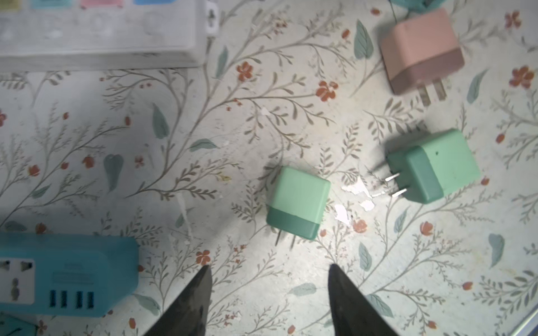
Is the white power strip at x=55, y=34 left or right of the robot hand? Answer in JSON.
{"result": "left"}

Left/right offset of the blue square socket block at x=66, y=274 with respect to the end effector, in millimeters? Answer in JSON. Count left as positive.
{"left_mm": 159}

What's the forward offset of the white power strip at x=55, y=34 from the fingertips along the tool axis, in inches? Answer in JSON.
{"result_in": 4.6}

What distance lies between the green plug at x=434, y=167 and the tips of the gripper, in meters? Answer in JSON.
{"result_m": 0.141}

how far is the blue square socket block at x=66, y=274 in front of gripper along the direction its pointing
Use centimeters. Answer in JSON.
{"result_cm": 3.8}

